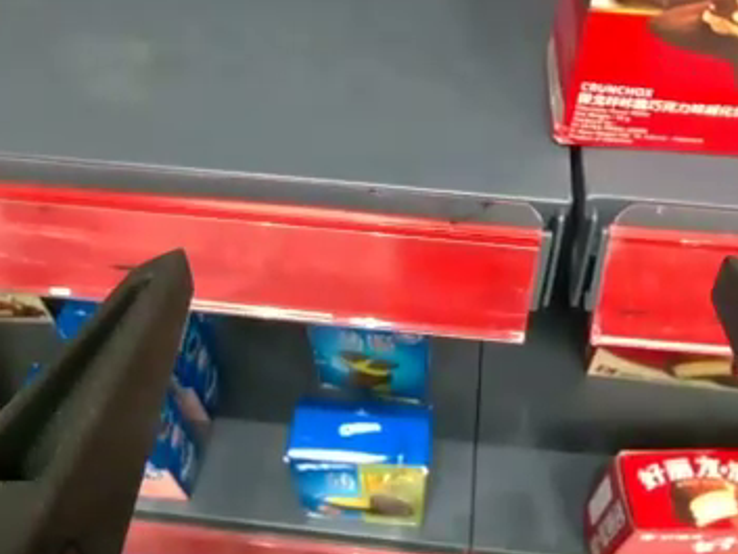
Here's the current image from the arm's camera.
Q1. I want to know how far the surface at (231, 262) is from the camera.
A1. Approx. 9.1 inches

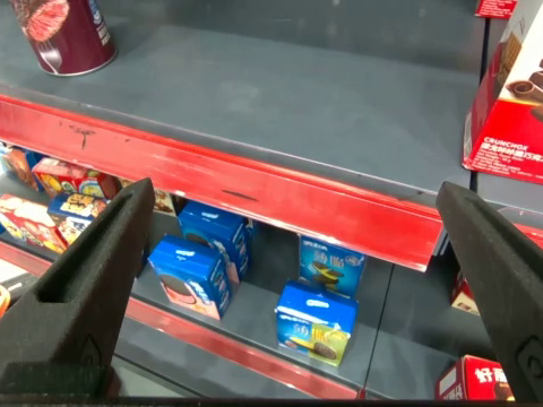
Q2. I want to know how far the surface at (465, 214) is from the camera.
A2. Approx. 4.1 inches

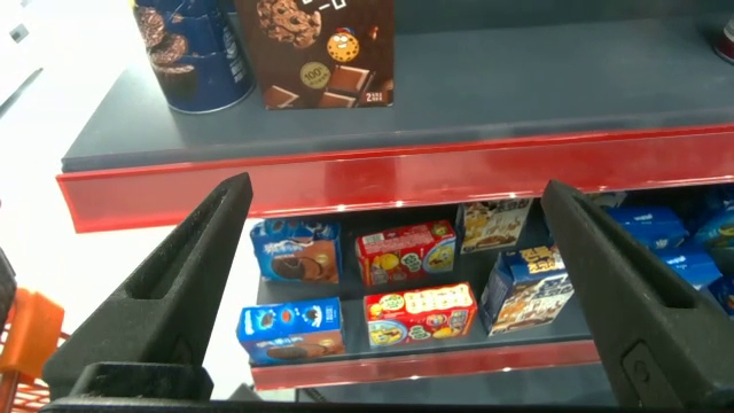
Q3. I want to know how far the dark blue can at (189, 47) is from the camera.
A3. Approx. 9.1 inches

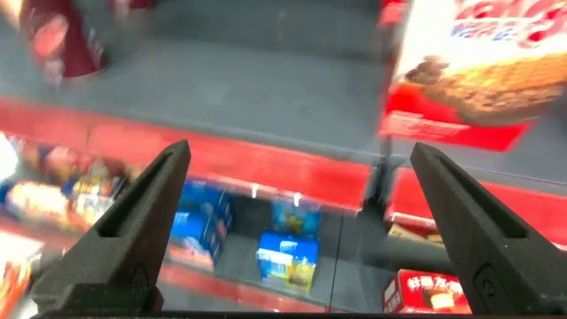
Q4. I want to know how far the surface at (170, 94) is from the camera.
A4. Approx. 11.4 inches

